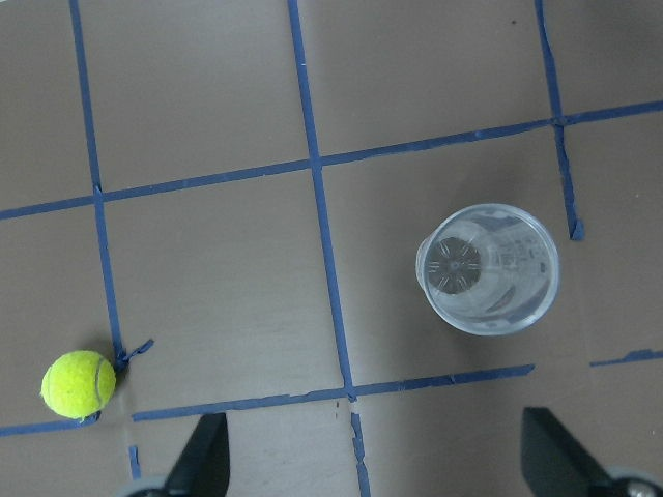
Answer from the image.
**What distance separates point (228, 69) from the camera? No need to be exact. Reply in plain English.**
The camera sees point (228, 69) at a depth of 51 cm.

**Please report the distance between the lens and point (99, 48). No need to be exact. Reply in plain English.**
The estimated depth of point (99, 48) from the camera is 52 cm.

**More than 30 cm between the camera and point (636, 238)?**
Yes.

